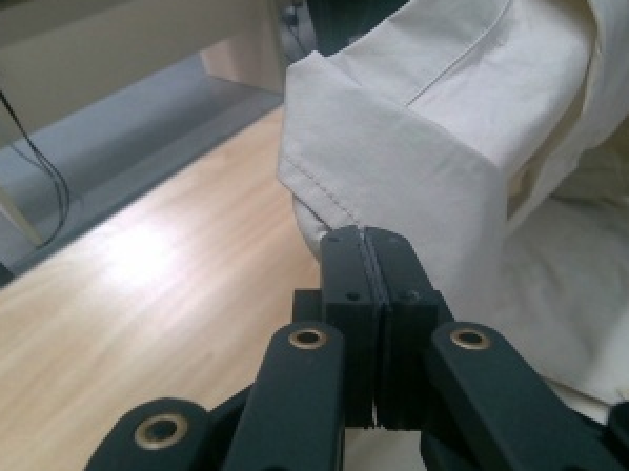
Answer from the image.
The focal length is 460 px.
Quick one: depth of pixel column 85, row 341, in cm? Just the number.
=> 30.4
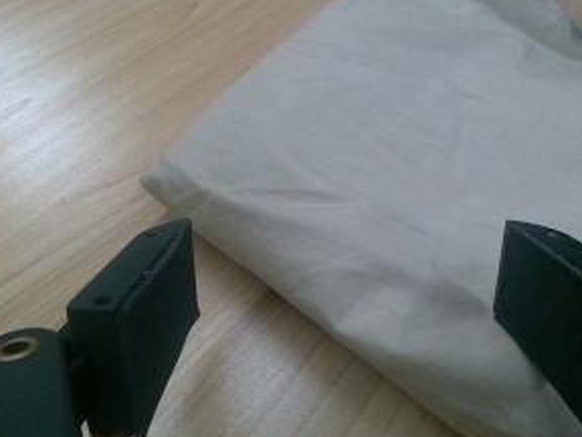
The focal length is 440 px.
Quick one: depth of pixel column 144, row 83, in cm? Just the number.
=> 19.2
